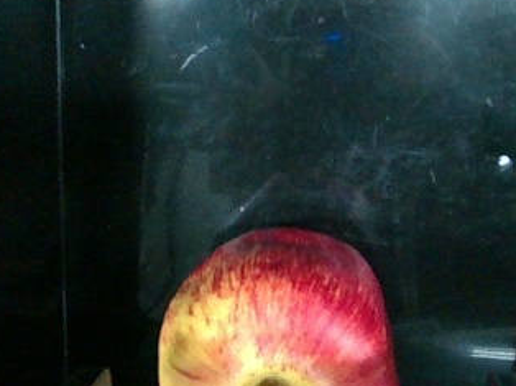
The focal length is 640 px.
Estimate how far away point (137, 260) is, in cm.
22.4
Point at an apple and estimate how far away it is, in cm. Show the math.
Position in the image: (280, 360)
Endpoints: (159, 382), (393, 347)
Apparent span = sqrt((393 - 159)^2 + (382 - 347)^2) = 237 px
Actual span: about 6.2 cm
Distance from the camera = focal length * actual span / apparent span = 640 * 6.2 / 237 = 16.7 cm
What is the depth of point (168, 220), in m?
0.22
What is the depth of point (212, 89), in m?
0.21
